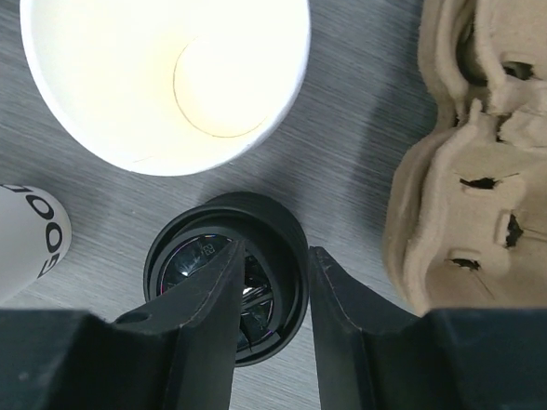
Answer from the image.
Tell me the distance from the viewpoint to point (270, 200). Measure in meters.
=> 0.235 meters
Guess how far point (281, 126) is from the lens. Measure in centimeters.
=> 23.7 centimeters
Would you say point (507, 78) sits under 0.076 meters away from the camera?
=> no
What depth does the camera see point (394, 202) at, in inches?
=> 7.4 inches
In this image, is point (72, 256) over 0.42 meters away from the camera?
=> no
